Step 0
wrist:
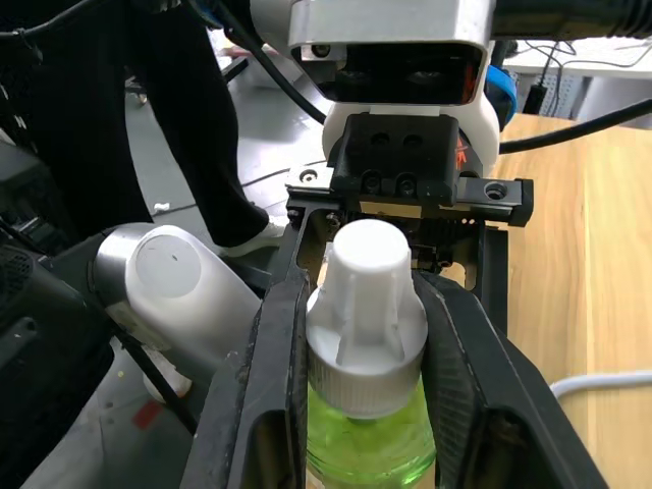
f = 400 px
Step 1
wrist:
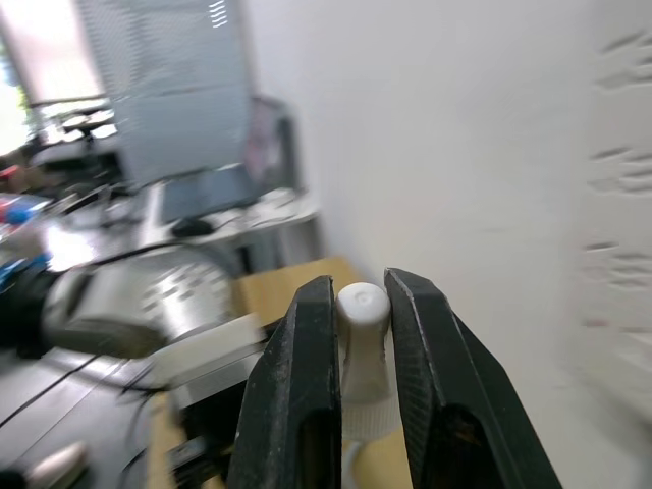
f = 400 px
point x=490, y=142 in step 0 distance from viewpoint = 14.6 cm
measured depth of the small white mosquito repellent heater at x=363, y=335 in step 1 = 9.3 cm
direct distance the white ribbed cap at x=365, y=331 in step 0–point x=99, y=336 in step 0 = 25.1 cm
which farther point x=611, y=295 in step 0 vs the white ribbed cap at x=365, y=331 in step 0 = Point x=611, y=295 in step 0
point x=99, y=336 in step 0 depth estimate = 26.4 cm
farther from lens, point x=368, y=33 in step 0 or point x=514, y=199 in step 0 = Point x=514, y=199 in step 0
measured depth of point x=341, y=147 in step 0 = 13.4 cm
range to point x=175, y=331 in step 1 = 23.5 cm
